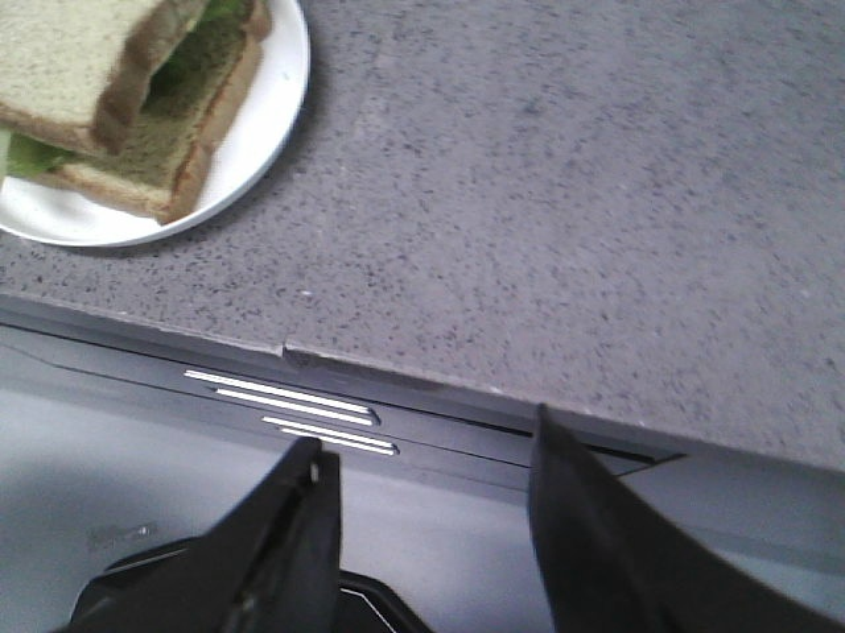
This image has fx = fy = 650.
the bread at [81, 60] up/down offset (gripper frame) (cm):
6.9 up
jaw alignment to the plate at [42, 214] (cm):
18.1 left and 0.1 up
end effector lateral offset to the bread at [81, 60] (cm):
13.5 left
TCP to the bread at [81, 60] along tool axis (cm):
17.3
